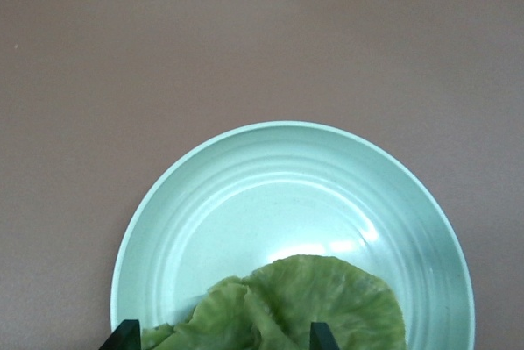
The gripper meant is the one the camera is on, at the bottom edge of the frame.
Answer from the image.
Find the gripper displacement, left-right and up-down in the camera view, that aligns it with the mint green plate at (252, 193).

1.4 cm right, 7.1 cm up

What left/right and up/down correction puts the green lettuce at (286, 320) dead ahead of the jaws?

3.2 cm right, 0.3 cm up

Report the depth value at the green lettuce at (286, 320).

roughly 18.3 cm

